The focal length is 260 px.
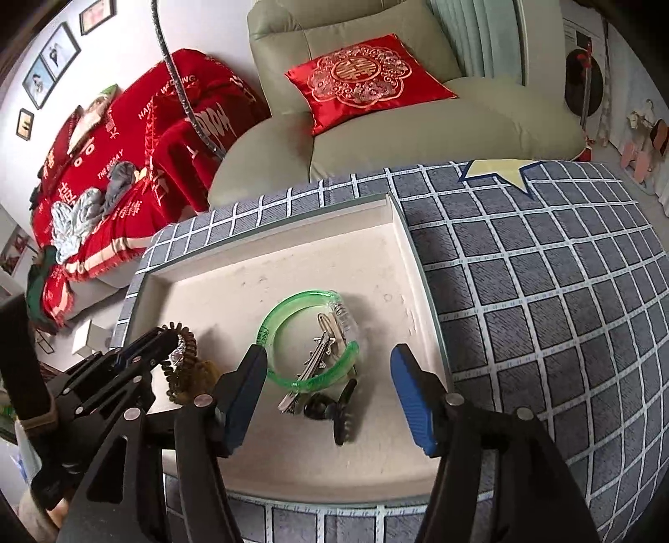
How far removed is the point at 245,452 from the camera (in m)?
0.15

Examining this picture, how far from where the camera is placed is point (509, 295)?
156mm

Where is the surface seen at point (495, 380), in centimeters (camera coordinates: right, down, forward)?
(10.8, 6.1, 13.2)

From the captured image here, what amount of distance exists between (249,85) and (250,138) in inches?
33.10

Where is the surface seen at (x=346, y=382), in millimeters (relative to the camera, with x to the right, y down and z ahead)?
(12, 62, 157)

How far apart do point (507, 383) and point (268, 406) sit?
165 millimetres

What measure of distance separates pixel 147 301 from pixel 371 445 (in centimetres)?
27.8

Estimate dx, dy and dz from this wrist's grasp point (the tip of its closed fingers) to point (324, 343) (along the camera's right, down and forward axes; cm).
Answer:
(-0.3, 0.4, 4.6)

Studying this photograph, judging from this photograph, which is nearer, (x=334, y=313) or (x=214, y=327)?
(x=334, y=313)

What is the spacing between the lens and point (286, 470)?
0.14m

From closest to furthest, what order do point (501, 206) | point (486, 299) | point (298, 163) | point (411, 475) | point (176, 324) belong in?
point (411, 475)
point (486, 299)
point (501, 206)
point (176, 324)
point (298, 163)

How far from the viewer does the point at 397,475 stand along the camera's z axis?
12.1cm

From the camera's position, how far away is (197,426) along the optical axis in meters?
0.06

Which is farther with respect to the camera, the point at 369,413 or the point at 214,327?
the point at 214,327

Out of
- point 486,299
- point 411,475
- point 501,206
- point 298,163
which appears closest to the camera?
point 411,475

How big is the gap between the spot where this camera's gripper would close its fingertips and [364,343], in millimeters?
50

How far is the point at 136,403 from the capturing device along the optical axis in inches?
4.21

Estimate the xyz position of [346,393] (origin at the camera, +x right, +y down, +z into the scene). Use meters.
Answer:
(0.012, 0.066, 0.147)

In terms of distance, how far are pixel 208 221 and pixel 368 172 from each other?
220mm

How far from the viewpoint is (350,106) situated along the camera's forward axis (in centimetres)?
54.0

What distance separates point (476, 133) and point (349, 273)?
18.22 inches

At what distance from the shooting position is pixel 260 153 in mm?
524

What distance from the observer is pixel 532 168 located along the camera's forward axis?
8.06 inches

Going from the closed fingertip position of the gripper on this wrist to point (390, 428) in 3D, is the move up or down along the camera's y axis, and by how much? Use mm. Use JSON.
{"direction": "down", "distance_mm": 52}

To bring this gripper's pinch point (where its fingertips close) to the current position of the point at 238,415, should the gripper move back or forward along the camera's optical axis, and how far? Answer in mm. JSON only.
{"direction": "back", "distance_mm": 53}

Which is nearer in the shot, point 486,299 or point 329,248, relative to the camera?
point 486,299

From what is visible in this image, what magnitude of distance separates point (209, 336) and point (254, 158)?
458 millimetres
